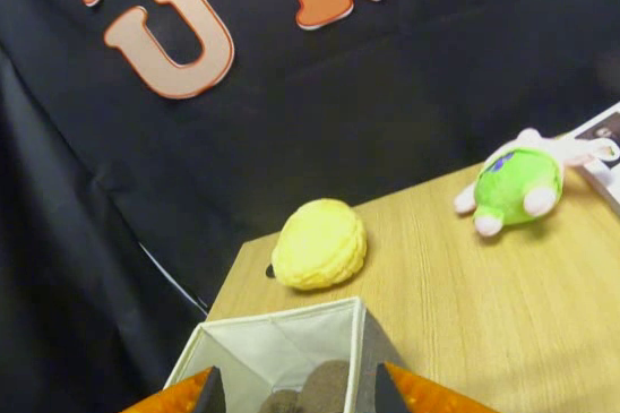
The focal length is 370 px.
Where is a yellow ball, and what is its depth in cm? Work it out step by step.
Pixel: (320, 244)
Edges: (284, 226), (360, 271)
Span in pixels = sqrt((360 - 284)^2 + (271 - 226)^2) = 88 px
Actual span ≈ 13.8 cm
Depth = focal length * actual span / span in pixels = 370 * 13.8 / 88 = 58.0 cm
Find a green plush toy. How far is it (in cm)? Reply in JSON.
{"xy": [521, 187], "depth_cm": 39.4}
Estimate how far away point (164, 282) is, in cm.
99.3
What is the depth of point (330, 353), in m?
0.33
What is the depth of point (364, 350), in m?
0.25
